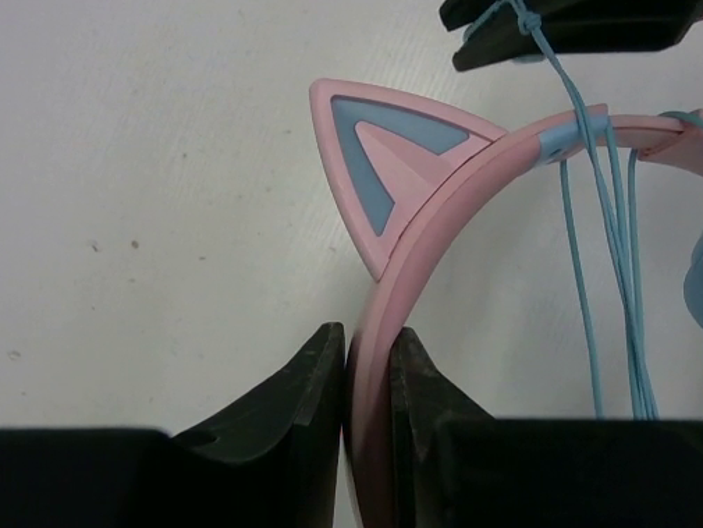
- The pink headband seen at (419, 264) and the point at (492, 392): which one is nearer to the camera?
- Looks like the pink headband seen at (419, 264).
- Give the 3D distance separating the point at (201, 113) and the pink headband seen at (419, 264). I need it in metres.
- Around 0.305 m.
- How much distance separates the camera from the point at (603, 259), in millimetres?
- The point at (603, 259) sits about 383 mm away.
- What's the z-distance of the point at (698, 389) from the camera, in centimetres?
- Around 37.7 cm.
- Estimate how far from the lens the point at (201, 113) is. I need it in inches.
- It's about 15.3 in away.
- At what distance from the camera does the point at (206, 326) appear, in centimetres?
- The camera is 37.7 cm from the point at (206, 326).
